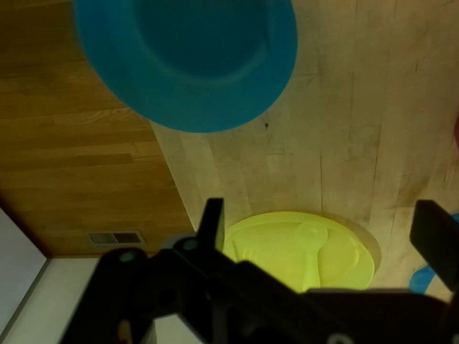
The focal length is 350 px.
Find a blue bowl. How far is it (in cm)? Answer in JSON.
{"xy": [191, 58], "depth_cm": 24.4}
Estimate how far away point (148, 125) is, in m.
1.406
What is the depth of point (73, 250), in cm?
209.6
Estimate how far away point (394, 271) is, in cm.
40.9
